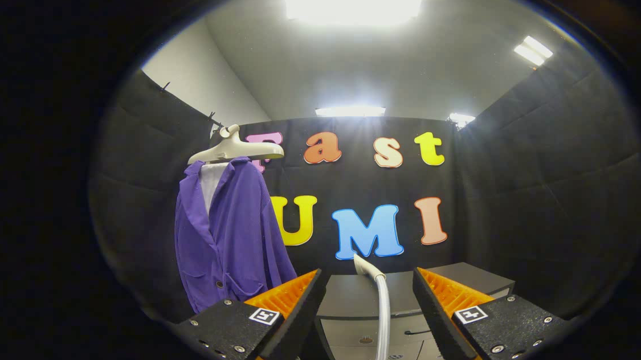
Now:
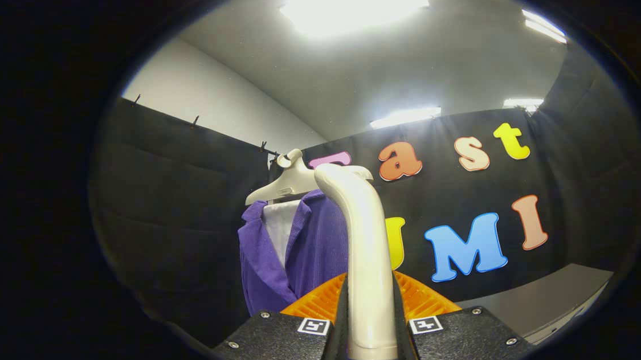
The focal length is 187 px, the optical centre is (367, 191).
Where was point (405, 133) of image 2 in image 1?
[335, 125]
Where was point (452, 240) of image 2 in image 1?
[355, 223]
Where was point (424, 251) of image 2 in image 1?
[331, 229]
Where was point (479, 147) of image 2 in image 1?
[396, 148]
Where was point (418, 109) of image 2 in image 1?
[359, 106]
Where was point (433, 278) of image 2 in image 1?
[337, 255]
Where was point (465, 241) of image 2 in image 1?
[366, 226]
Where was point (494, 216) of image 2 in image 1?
[394, 208]
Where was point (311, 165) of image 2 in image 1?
[248, 139]
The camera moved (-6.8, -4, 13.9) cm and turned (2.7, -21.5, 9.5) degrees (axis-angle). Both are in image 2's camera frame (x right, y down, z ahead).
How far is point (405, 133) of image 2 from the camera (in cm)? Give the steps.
In image 1: (335, 125)
Lens distortion: too large to triangulate
Estimated depth: about 104.4 cm
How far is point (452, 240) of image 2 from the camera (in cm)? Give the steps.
In image 1: (355, 223)
Lens distortion: too large to triangulate
Estimated depth: about 74.5 cm
